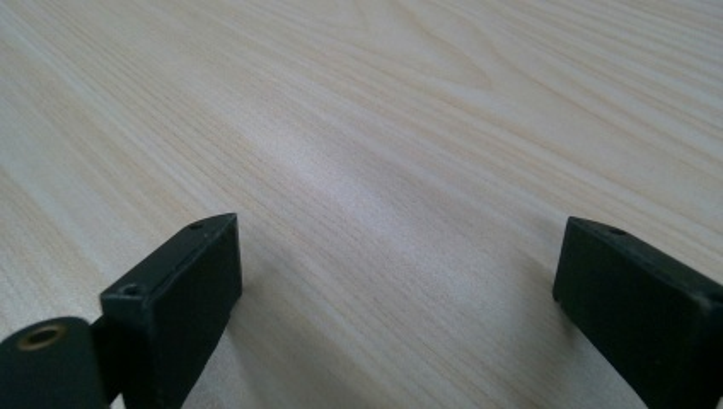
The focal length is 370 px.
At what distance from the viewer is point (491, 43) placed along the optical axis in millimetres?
150

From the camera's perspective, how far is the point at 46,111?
13.4 cm

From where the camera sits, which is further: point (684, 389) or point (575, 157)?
point (575, 157)

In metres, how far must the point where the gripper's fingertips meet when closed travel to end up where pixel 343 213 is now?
0.015

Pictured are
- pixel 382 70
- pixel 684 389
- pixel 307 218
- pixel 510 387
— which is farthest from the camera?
pixel 382 70

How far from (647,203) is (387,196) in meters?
0.081

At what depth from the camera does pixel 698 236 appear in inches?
4.32

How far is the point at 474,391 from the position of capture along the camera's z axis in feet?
0.298

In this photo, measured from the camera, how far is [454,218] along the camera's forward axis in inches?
4.45

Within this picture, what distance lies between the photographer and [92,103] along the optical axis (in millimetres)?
135

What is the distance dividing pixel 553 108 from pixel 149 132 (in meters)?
0.144

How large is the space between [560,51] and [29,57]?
212 millimetres

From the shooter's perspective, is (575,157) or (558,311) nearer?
(558,311)

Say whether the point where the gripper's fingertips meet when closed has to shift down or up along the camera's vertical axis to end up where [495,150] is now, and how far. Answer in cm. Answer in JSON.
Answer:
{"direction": "up", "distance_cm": 2.5}

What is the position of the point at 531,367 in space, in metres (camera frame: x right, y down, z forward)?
(0.043, 0.041, 0.093)

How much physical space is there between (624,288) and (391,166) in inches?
2.86

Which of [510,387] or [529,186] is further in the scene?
[529,186]

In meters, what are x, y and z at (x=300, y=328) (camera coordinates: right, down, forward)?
(-0.016, 0.033, 0.098)

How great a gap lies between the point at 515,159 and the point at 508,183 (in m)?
0.010

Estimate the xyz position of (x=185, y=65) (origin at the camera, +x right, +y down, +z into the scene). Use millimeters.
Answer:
(-69, -54, 144)

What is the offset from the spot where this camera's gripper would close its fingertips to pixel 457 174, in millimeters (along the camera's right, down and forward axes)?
(23, -16, 8)

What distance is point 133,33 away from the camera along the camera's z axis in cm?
15.4

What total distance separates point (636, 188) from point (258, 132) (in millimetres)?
126

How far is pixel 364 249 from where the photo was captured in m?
0.109

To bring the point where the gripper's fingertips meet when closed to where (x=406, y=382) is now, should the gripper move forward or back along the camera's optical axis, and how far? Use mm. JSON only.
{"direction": "back", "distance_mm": 20}

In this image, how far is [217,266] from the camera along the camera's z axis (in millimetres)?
75

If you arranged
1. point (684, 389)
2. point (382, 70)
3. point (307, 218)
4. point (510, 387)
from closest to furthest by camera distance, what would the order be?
point (684, 389) < point (510, 387) < point (307, 218) < point (382, 70)
